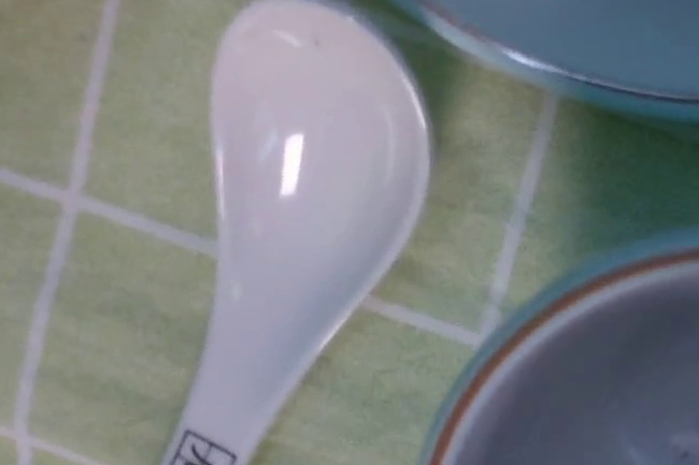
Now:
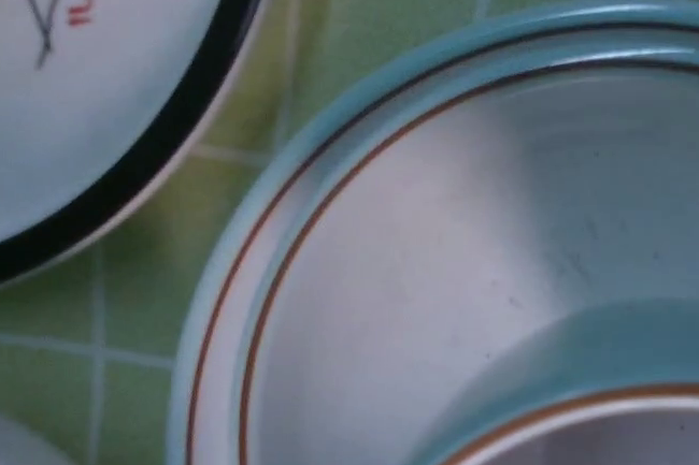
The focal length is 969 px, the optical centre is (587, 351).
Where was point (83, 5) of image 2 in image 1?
out of view
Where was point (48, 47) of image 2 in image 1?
out of view
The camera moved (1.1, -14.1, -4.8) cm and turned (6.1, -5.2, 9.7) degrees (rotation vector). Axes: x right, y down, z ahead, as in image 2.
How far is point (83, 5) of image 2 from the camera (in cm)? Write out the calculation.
In image 1: out of view, so can't triangulate
Depth ≈ 20.0 cm
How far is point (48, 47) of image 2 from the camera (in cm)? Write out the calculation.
In image 1: out of view, so can't triangulate
Depth ≈ 20.3 cm
